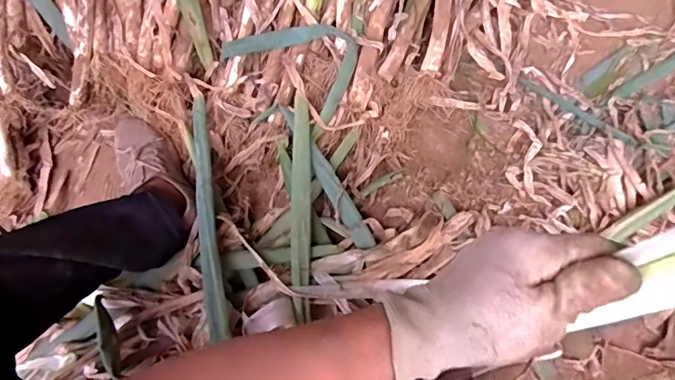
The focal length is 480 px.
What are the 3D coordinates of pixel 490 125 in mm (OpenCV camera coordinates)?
(244, -106, 798)

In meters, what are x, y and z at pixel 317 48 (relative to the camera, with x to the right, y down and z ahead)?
(-0.034, -0.228, 0.756)

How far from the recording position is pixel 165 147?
2.402 ft

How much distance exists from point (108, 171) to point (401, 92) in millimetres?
498

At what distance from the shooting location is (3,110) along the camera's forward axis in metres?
0.64

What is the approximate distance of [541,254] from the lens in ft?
0.92

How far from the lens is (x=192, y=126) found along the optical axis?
0.72 metres

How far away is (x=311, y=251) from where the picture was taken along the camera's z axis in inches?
27.14

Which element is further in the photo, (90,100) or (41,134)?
(41,134)

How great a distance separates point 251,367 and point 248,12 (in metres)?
0.60

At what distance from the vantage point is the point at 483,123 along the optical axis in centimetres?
80.0

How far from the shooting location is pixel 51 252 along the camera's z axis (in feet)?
1.63

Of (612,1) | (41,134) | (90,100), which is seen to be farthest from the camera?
(612,1)

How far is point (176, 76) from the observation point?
0.70 m

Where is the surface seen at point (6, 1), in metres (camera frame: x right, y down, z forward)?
(-0.497, -0.281, 0.660)

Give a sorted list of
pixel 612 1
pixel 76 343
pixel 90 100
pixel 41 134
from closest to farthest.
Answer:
pixel 76 343
pixel 90 100
pixel 41 134
pixel 612 1

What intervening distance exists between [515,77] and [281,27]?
0.39 metres

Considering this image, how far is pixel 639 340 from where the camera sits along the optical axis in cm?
70.0

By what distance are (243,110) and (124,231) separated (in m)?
0.27

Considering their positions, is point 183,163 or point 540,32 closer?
point 183,163

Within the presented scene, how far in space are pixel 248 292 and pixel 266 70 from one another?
343 millimetres

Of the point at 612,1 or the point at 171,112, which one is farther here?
the point at 612,1

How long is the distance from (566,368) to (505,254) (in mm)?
498
